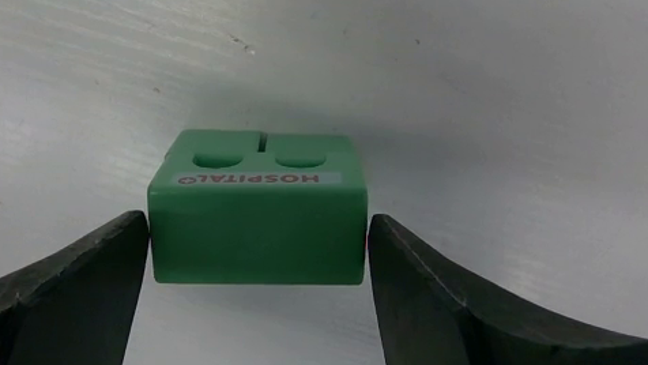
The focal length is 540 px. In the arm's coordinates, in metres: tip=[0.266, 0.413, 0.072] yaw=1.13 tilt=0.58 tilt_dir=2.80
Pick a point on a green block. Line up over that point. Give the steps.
Green block: pixel (251, 209)
Spot straight below the gripper: (255, 226)
Error right in the image ≈ 0.000 m
Error up in the image ≈ 0.008 m
Image right, in the arm's axes = (cos(yaw), sin(yaw)) = (cos(1.13), sin(1.13)) = (0.427, 0.904)
Image up, in the arm's axes = (-sin(yaw), cos(yaw)) = (-0.904, 0.427)
Move = error right × image right + error up × image up = 0.000 × (0.427, 0.904) + 0.008 × (-0.904, 0.427) = (-0.007, 0.003) m
New position = tip + move = (0.266, 0.413) + (-0.007, 0.003) = (0.259, 0.416) m
Distance to move = √((-0.007)² + 0.003²) = 0.008 m
Lined up to begin with (within 0.02 m)? 0.008 < 0.02, so yes
